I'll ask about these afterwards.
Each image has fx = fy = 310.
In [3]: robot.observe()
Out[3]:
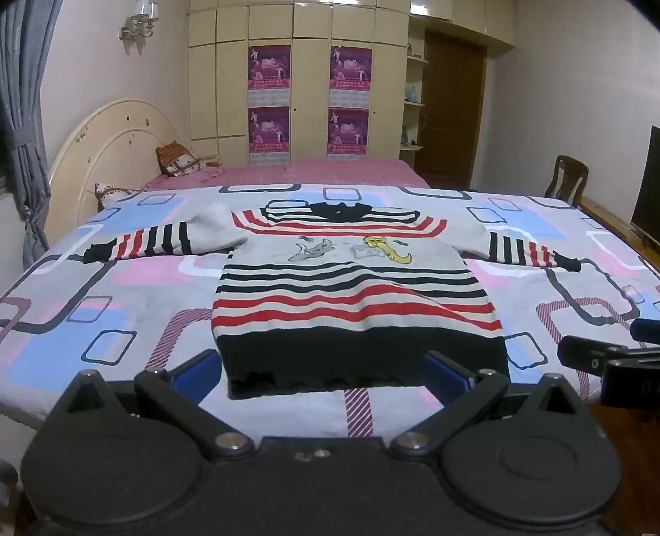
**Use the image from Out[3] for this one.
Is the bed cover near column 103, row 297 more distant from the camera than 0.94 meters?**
No

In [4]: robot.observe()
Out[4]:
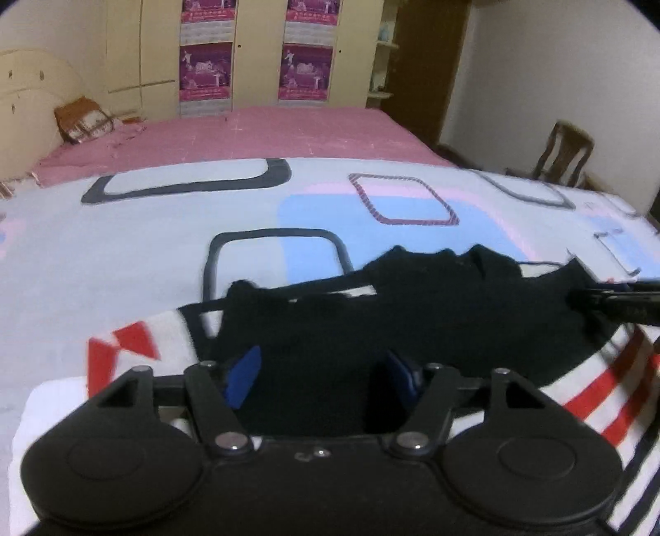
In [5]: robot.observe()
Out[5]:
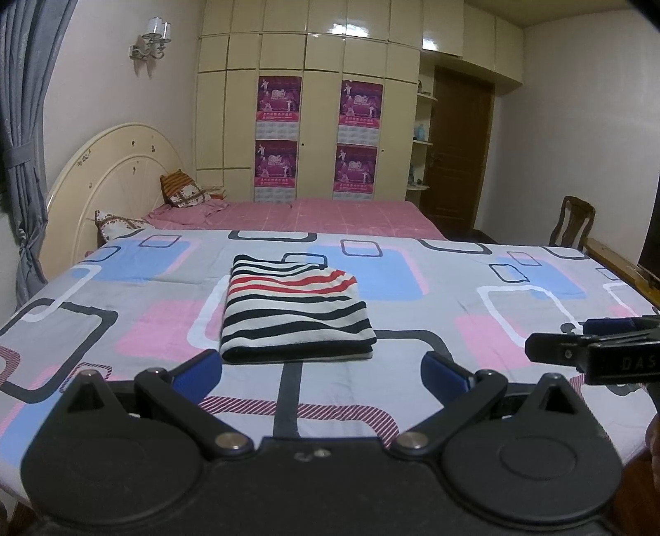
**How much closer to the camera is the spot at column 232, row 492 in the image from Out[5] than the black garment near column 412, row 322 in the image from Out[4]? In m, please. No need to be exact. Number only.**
0.15

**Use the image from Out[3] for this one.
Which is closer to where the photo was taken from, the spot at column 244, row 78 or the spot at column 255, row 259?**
spot at column 255, row 259

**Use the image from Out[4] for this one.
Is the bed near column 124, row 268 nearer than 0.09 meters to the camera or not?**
No

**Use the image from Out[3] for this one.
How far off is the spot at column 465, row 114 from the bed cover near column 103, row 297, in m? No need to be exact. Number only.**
4.02

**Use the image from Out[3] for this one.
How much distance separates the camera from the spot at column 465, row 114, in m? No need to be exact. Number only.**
3.13

